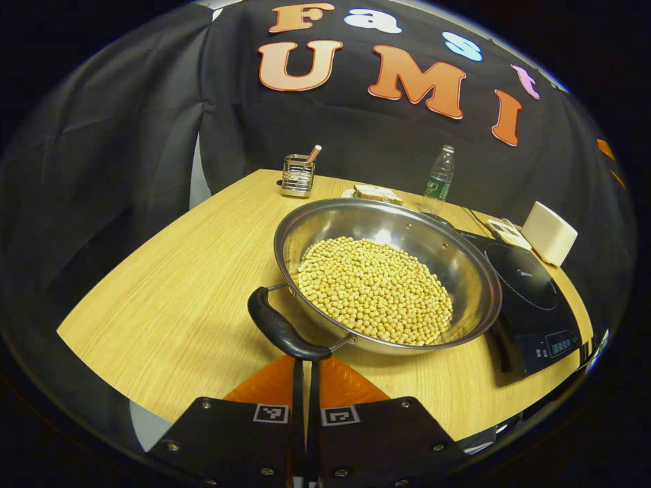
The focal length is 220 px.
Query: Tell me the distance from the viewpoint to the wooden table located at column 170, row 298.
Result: Somewhere near 0.195 m.
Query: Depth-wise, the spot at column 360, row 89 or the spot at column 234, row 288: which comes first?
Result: Going with the spot at column 234, row 288.
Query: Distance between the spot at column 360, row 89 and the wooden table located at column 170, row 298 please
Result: The distance is about 0.846 m.
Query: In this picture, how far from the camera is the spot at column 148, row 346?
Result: 0.136 m or so.
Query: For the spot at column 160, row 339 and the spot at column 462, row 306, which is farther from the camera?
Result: I think the spot at column 462, row 306.
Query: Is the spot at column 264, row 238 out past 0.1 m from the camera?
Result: Yes.
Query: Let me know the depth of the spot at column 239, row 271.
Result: Estimated at 0.262 m.
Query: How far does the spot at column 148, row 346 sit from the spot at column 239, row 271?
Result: About 0.158 m apart.
